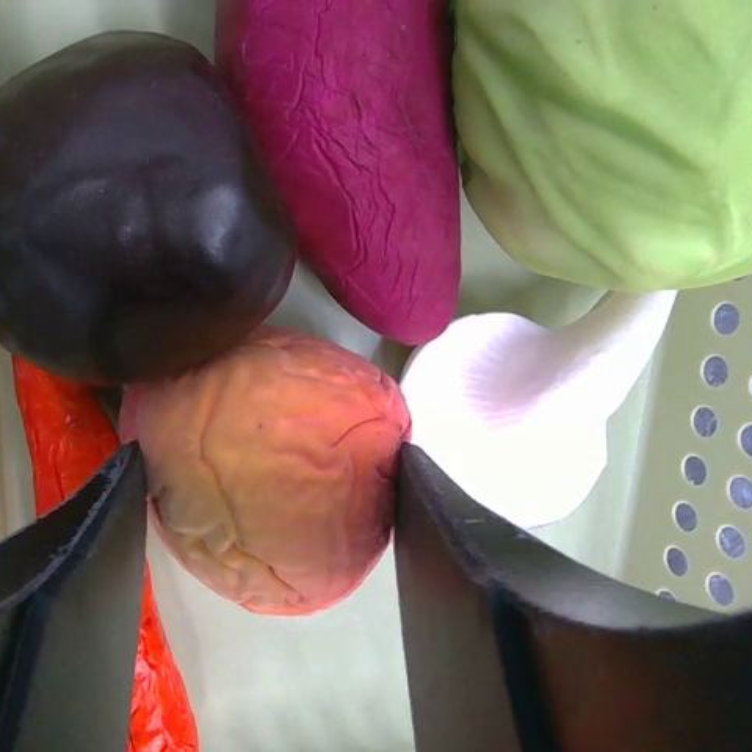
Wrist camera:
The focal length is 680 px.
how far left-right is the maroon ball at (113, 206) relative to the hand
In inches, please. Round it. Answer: Best guess: 1 in left.
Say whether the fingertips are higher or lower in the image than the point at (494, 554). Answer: In the image, the fingertips appear higher than the point at (494, 554).
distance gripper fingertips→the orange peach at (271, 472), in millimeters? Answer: I'd put it at 22 mm.
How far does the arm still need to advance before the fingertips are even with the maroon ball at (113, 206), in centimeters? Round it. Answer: About 1 cm along the axis.
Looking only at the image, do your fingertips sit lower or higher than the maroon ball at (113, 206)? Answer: The fingertips are lower in the image.
